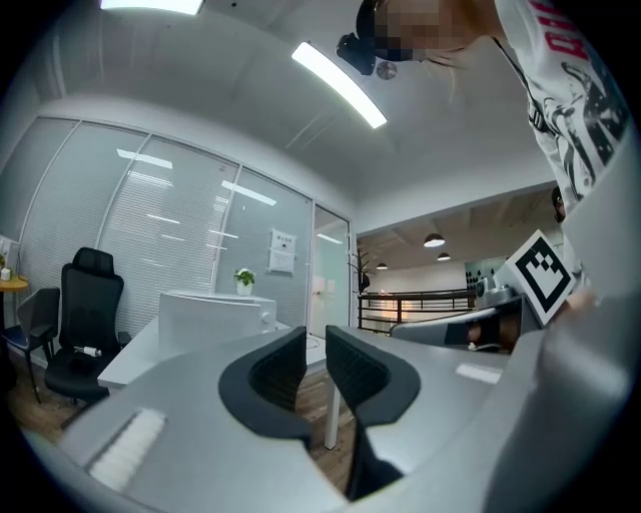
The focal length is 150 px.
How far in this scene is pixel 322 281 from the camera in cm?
214.5

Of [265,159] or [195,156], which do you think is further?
[265,159]

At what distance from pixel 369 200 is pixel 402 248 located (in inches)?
92.77

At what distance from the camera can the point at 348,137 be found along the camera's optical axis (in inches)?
88.86

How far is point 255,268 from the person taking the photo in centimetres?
147.7

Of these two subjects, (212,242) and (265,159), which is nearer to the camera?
(212,242)

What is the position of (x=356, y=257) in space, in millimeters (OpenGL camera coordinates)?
(700, -55, -2655)

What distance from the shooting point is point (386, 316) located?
2482mm

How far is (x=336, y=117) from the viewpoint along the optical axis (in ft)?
5.581

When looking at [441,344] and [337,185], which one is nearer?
[441,344]

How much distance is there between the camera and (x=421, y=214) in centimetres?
194.1

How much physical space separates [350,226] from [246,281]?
2348 millimetres

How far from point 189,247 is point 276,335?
1.454 meters

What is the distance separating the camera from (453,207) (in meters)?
1.609

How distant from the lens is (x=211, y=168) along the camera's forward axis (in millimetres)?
1262

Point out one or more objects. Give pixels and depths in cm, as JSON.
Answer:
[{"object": "microwave", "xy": [215, 311], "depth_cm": 40.5}]

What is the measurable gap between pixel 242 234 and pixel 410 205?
2.383m

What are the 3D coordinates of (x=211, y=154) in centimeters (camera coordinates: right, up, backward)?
(-112.5, 106.3, -125.1)
